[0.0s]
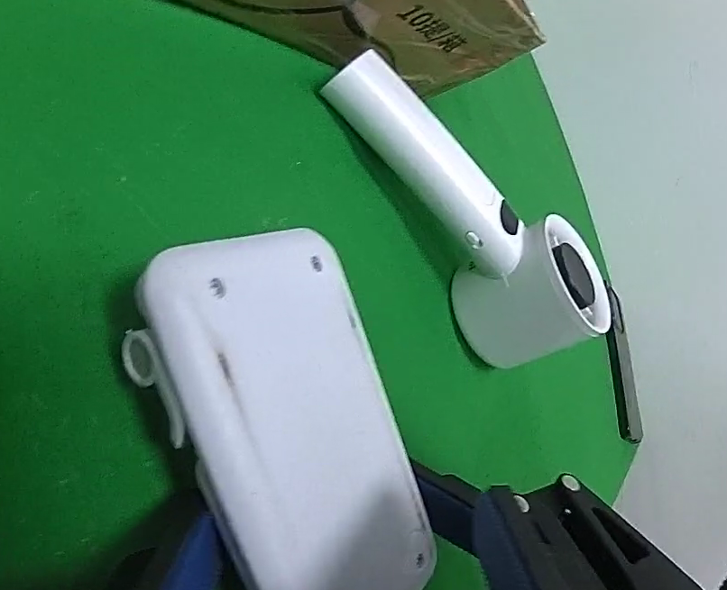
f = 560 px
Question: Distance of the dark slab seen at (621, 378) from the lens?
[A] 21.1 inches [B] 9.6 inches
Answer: [A]

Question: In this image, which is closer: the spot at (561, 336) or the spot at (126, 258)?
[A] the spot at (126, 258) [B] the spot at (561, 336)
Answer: [A]

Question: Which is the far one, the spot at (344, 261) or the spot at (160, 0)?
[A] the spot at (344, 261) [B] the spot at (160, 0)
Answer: [A]

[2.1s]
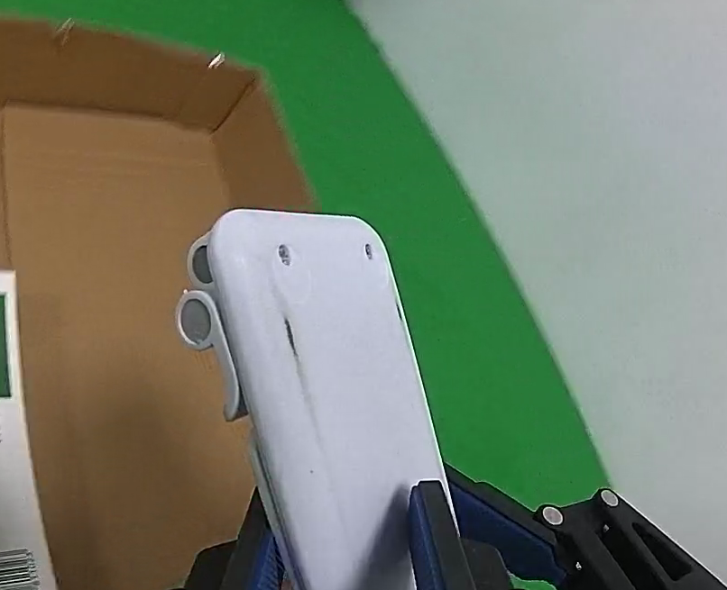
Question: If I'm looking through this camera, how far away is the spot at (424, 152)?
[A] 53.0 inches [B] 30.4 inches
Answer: [B]

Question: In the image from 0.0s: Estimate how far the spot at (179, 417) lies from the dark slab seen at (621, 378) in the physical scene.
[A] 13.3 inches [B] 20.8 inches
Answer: [B]

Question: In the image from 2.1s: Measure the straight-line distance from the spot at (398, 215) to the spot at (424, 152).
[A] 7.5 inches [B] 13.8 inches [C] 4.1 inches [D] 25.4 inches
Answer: [A]

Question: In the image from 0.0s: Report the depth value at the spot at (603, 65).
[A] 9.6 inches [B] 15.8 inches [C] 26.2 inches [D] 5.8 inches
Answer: [C]

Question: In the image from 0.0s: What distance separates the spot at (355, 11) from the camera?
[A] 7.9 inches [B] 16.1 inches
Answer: [A]

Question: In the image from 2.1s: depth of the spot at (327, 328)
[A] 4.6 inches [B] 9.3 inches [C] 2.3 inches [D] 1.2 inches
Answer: [A]

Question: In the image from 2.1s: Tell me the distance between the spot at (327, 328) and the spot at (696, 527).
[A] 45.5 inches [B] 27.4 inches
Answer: [B]

